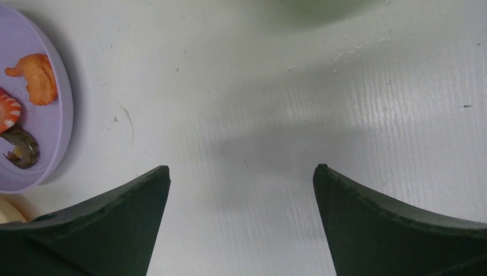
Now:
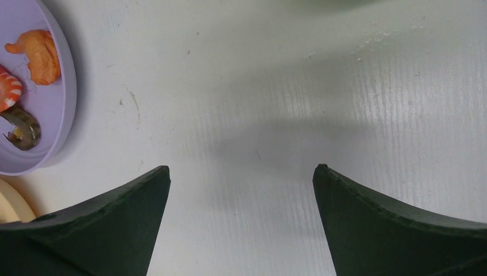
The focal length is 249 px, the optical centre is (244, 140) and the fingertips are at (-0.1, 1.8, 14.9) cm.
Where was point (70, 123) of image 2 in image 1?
[67, 140]
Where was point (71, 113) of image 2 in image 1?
[68, 131]
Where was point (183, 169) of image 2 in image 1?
[180, 178]
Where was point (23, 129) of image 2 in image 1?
[23, 148]
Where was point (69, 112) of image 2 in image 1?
[66, 130]
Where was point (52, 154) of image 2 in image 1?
[51, 171]
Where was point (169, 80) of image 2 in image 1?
[160, 96]
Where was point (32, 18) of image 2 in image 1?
[29, 42]
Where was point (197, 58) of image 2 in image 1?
[186, 75]
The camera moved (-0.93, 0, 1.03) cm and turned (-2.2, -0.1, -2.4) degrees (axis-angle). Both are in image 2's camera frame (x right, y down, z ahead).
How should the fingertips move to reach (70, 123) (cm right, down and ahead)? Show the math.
In image 1: (67, 140)
Lens distortion: small
Corrected for the turn = (67, 140) rotated by (2.2, 0.1, 2.4) degrees = (68, 123)
Disparity in x = 68 - 70 = -2 px, too small to triangulate
Depth by eye ~ 24.2 cm
Right of the camera ~ -17.1 cm
Down from the camera ~ -1.7 cm
From the fingertips = (right, down, depth) - fingertips = (-17.1, -1.7, 24.2) - (-0.1, 1.8, 14.9) = (-17.0, -3.5, 9.3) cm
Between the fingers? no
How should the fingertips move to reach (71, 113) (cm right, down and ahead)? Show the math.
In image 1: (68, 131)
Lens distortion: small
Corrected for the turn = (68, 131) rotated by (2.2, 0.1, 2.4) degrees = (69, 114)
Disparity in x = 69 - 71 = -2 px, too small to triangulate
Depth by eye ~ 23.7 cm
Right of the camera = (x - centre x) * depth / focal length = (71 - 244) * 23.7 / 249 = -16.5 cm
Down from the camera = (y - centre y) * depth / focal length = (113 - 140) * 23.7 / 249 = -2.6 cm
From the fingertips = (right, down, depth) - fingertips = (-16.5, -2.6, 23.7) - (-0.1, 1.8, 14.9) = (-16.4, -4.4, 8.8) cm
Between the fingers? no
